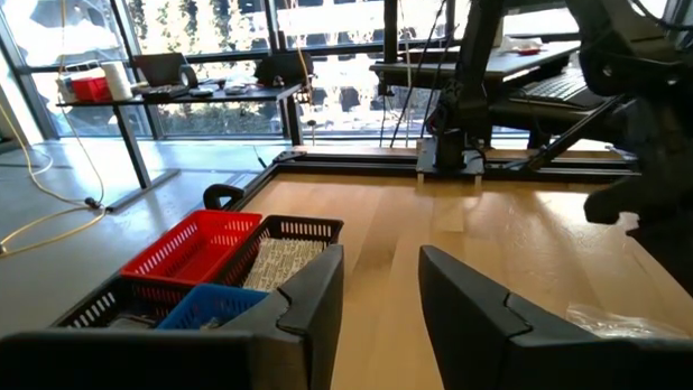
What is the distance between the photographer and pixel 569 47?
119.7 cm

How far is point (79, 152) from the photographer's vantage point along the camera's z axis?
3.767 m

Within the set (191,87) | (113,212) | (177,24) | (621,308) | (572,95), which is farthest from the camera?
(177,24)

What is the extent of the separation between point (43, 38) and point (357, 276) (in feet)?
14.742

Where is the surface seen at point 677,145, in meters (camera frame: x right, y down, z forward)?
(0.300, -0.045, 0.326)

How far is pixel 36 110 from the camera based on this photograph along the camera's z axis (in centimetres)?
377.3

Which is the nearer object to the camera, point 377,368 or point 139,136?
point 377,368

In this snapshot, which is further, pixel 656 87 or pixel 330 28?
pixel 330 28

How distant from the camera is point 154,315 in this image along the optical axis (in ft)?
1.261

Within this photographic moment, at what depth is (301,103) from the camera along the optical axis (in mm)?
2353

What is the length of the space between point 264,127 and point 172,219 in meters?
1.384

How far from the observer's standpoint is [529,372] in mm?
51

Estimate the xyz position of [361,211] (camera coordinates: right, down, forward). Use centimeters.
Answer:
(2.6, 2.8, 61.5)

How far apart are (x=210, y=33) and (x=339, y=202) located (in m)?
3.121

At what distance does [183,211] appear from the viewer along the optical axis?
247.5 cm

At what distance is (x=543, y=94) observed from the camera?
0.886 m

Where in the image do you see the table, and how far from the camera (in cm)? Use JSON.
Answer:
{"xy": [379, 271], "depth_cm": 46.9}

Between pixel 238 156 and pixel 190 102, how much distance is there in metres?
1.413
